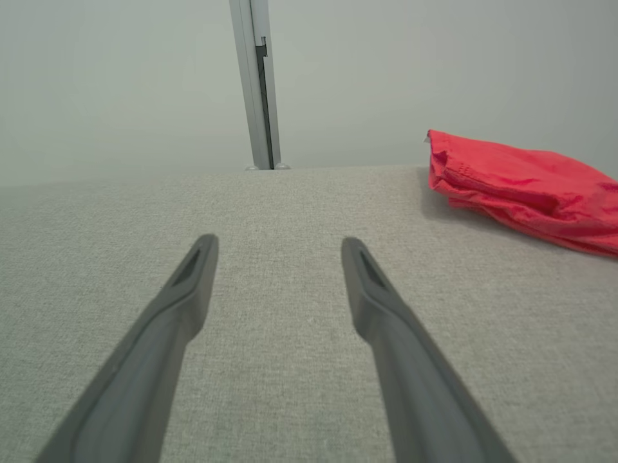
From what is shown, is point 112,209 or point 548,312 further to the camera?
point 112,209

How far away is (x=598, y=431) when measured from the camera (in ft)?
0.50

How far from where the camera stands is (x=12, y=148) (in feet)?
2.30

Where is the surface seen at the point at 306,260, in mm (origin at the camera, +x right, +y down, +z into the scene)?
(-3, 22, 247)

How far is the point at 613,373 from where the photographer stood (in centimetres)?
17.5

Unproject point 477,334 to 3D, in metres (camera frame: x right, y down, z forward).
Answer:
(0.101, 0.061, 0.195)

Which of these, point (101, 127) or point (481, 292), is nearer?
point (481, 292)

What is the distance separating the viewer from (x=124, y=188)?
0.38 m

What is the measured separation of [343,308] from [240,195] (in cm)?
19.2

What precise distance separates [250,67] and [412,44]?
0.30 metres

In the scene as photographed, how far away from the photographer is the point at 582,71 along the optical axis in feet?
1.90

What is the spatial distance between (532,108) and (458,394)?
0.74 meters

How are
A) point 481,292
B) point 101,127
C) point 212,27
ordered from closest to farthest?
point 481,292
point 212,27
point 101,127

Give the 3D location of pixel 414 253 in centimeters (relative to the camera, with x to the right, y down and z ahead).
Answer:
(8.1, 1.7, 25.3)

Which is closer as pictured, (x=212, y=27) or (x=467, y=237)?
(x=467, y=237)

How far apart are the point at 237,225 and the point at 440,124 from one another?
0.53 m

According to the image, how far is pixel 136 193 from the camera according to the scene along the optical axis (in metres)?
0.37

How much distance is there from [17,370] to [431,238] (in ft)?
1.02

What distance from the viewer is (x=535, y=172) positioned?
0.960 ft

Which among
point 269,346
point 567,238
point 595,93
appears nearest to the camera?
point 269,346

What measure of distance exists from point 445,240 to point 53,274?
12.89 inches

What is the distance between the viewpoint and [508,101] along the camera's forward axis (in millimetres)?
617

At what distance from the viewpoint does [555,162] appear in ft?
1.04
